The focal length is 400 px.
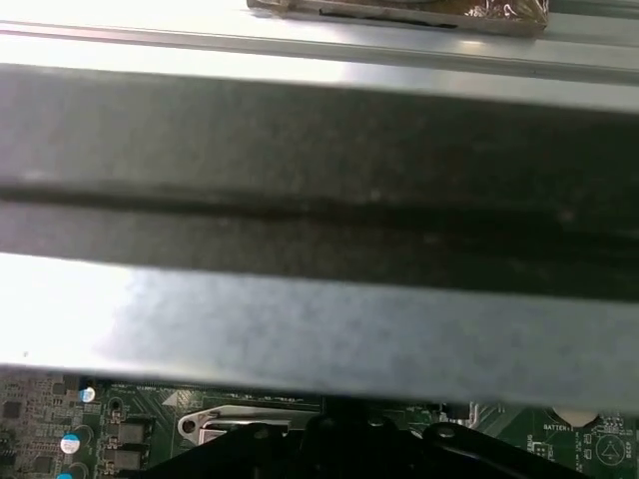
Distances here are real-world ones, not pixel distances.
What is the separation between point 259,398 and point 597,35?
256 mm

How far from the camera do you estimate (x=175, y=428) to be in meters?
0.164

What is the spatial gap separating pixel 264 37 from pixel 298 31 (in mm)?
18

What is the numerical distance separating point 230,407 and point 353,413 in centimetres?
6.6

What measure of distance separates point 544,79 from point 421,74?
68 millimetres

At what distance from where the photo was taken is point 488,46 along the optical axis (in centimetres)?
21.2

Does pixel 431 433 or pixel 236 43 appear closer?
pixel 431 433

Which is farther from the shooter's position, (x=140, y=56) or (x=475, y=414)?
(x=140, y=56)

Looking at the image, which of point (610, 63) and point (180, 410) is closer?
point (180, 410)

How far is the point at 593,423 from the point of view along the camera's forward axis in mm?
164

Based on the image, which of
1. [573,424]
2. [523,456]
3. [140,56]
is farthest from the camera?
[140,56]

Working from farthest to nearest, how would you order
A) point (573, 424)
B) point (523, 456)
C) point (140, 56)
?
1. point (140, 56)
2. point (573, 424)
3. point (523, 456)

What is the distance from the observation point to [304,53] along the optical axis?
0.691ft

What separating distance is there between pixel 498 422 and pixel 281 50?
0.684 ft

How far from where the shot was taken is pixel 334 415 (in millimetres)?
118

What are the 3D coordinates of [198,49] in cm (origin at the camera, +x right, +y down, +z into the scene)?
(-6.4, -10.4, 21.0)

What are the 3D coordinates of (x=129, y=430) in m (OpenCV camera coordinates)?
(-0.075, 0.075, 0.157)

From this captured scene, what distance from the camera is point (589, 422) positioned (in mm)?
162

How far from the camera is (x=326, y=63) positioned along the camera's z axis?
8.28 inches

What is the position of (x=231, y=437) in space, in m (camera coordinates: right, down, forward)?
(-0.022, 0.050, 0.101)

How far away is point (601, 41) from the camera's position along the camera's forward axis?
21.3 cm

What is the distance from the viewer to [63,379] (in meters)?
0.166

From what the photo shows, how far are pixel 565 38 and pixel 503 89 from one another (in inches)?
1.80
